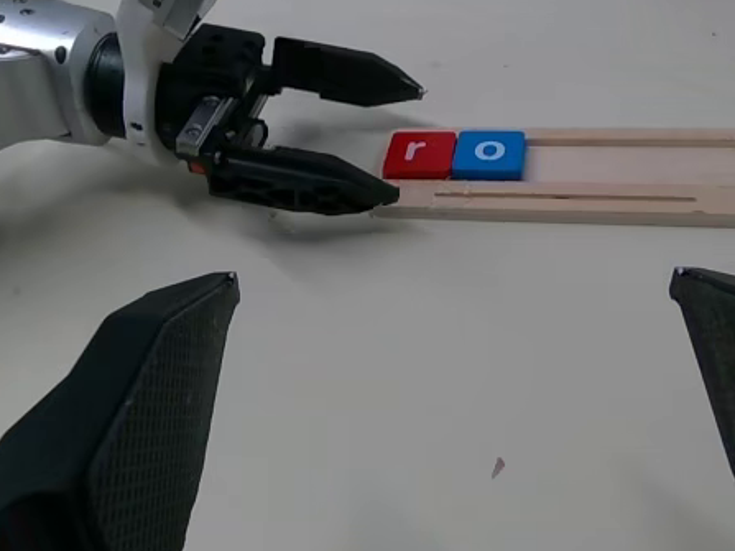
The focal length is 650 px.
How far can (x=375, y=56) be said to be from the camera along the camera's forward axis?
0.300m

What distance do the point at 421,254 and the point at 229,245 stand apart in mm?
82

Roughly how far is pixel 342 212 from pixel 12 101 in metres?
0.140

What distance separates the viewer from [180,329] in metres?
0.078

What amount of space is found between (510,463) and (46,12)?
254 mm

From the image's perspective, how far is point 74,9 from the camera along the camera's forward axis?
0.901 ft

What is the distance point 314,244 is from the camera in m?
0.270

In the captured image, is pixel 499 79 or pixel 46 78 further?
pixel 499 79

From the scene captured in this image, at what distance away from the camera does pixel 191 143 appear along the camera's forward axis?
24.4cm

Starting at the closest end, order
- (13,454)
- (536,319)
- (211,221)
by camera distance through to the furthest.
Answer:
(13,454), (536,319), (211,221)

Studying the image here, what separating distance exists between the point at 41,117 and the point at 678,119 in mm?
285

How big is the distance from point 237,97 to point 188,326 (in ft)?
0.652

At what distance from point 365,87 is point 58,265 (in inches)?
6.25

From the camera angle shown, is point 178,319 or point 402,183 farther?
point 402,183

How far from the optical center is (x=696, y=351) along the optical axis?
0.097 m

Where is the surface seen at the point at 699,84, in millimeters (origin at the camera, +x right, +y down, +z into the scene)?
(169, -97, 319)

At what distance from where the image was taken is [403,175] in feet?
0.936

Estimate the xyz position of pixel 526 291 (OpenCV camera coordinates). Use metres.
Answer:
(0.058, 0.006, 0.236)

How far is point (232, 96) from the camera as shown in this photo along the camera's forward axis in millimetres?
261

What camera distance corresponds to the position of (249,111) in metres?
0.273

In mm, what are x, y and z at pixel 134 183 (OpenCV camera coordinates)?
(-113, -45, 316)

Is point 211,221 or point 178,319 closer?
point 178,319

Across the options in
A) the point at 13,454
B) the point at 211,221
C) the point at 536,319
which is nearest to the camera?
the point at 13,454
